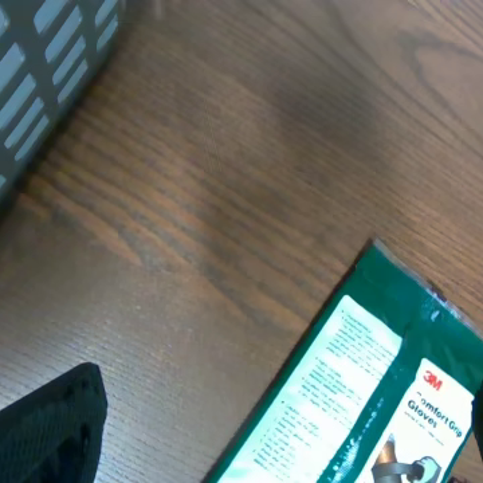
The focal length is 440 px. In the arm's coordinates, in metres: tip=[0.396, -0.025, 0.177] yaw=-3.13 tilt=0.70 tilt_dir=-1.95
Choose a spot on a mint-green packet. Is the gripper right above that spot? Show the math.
Mint-green packet: pixel (360, 420)
Spot straight below the gripper: (200, 347)
Error right in the image ≈ 0.098 m
Error up in the image ≈ -0.045 m
Image right, in the arm's axes = (cos(yaw), sin(yaw)) = (cos(-3.13), sin(-3.13)) = (-1.000, -0.012)
Image up, in the arm's axes = (-sin(yaw), cos(yaw)) = (0.012, -1.000)
Move = error right × image right + error up × image up = 0.098 × (-1.000, -0.012) + (-0.045) × (0.012, -1.000) = (-0.099, 0.044) m
New position = tip + move = (0.396, -0.025) + (-0.099, 0.044) = (0.297, 0.019) m
Length of the move = √((-0.099)² + 0.044²) = 0.108 m
Lined up (within 0.02 m)? 0.108 ≥ 0.02, so no
